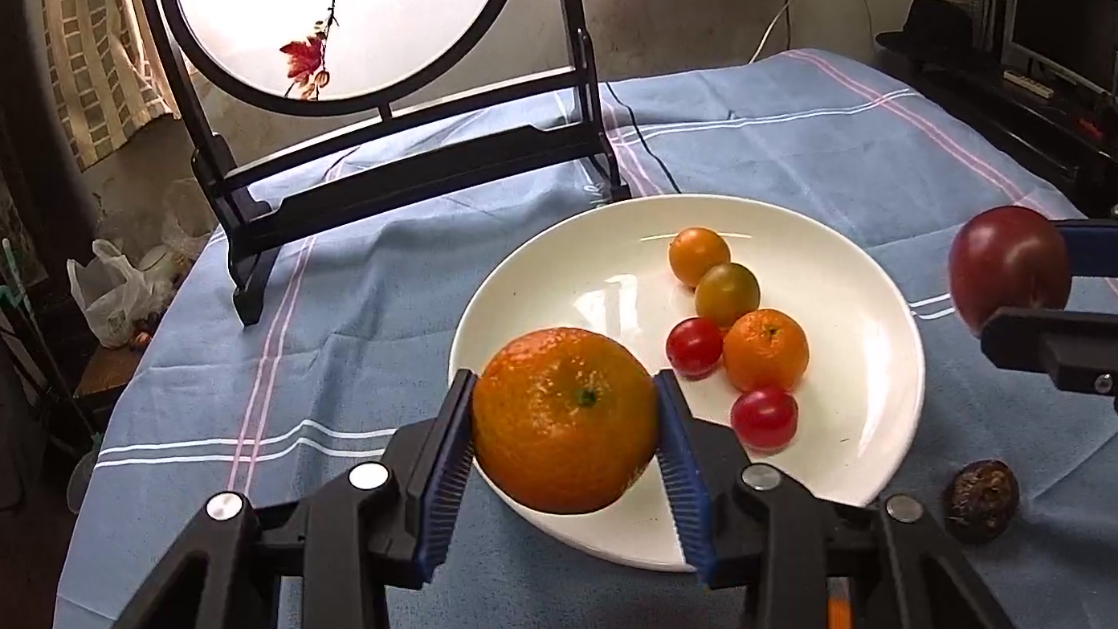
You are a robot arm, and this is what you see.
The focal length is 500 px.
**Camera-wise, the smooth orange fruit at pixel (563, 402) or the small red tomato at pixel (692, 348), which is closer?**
the smooth orange fruit

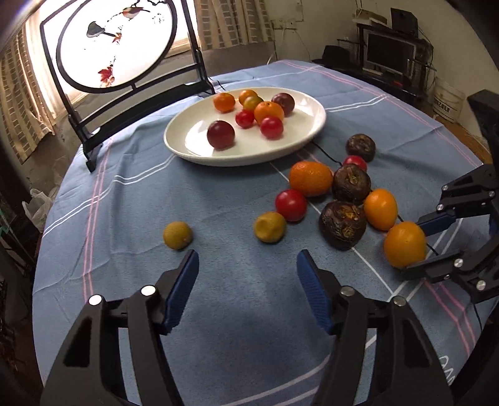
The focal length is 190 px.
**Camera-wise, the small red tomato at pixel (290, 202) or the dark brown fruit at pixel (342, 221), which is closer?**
the dark brown fruit

